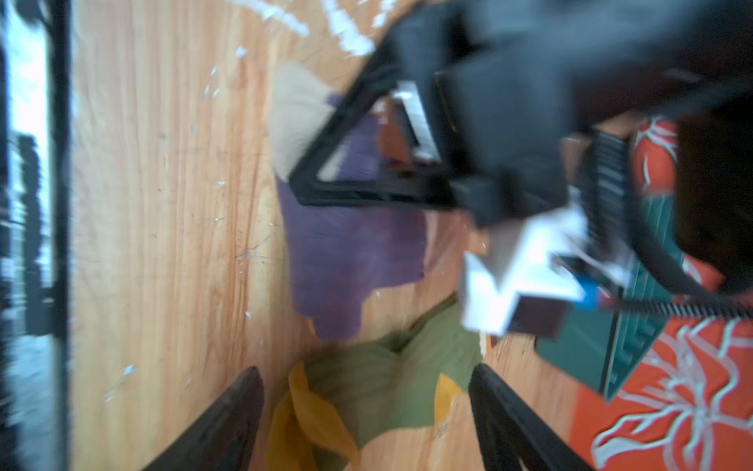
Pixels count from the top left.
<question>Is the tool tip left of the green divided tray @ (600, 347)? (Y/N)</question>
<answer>Y</answer>
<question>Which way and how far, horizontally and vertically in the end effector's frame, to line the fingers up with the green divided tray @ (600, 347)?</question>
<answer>right: 27.1 cm; down: 16.5 cm</answer>
